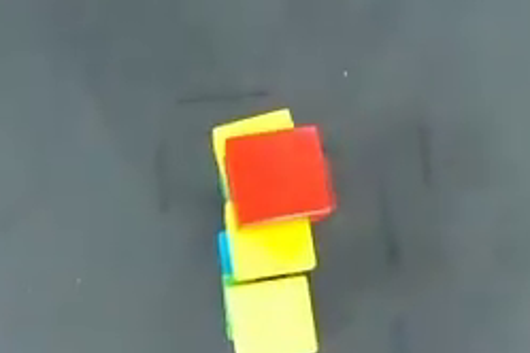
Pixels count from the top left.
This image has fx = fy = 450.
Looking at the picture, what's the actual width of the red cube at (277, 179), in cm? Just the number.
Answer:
3.1
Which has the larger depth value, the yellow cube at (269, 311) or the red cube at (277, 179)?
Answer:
yellow cube
